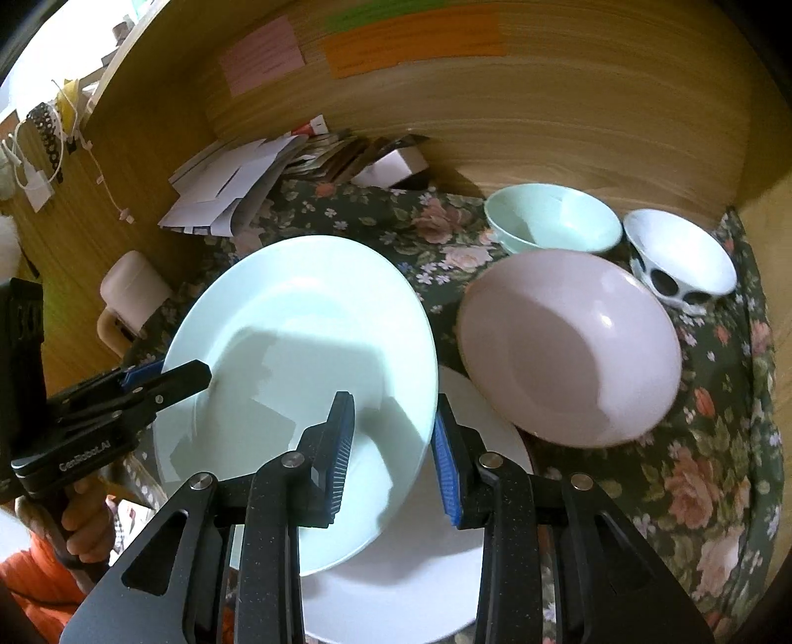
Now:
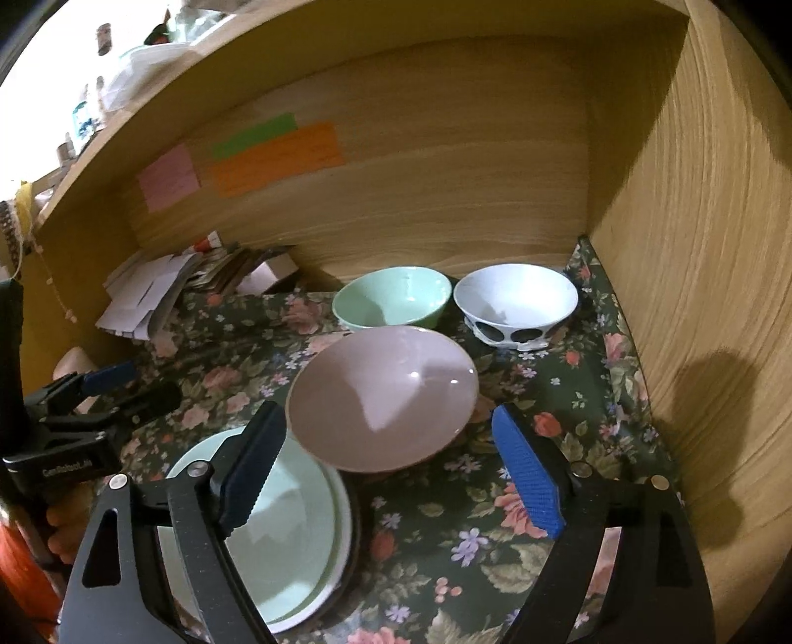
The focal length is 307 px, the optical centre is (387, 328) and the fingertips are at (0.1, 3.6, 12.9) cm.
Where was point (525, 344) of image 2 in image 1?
[692, 306]
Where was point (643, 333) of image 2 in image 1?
[782, 331]
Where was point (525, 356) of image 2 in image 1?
[686, 320]
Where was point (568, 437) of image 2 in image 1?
[719, 421]
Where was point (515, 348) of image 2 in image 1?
[680, 308]
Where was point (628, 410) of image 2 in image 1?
[765, 408]
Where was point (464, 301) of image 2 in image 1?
[640, 243]
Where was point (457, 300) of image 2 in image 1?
[632, 239]
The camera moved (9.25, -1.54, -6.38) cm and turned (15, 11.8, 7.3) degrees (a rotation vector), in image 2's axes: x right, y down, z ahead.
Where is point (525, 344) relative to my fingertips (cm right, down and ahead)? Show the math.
Match in image 1: (692, 306)
Lens distortion: too large to triangulate
Depth ~ 29.0 cm
Right of the camera ~ 14.1 cm
Down from the camera ~ 1.6 cm
Offset = (right, down, depth) - fingertips = (14.1, 1.6, 29.0) - (0.1, 3.6, 12.9) = (14.0, -2.0, 16.1) cm
Between the fingers? no
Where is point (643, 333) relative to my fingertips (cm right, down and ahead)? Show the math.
Match in image 1: (782, 331)
Lens distortion: too large to triangulate
Depth ~ 22.2 cm
Right of the camera ~ 25.0 cm
Down from the camera ~ 0.4 cm
Offset = (right, down, depth) - fingertips = (25.0, 0.4, 22.2) - (0.1, 3.6, 12.9) = (24.9, -3.2, 9.3) cm
Between the fingers? no
